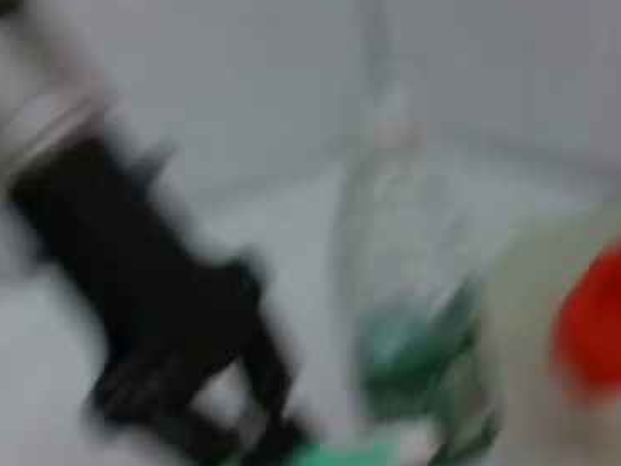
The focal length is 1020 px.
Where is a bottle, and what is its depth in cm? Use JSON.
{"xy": [404, 249], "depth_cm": 41.1}
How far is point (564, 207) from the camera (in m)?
0.760
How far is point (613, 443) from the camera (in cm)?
46.7
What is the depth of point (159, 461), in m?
0.557
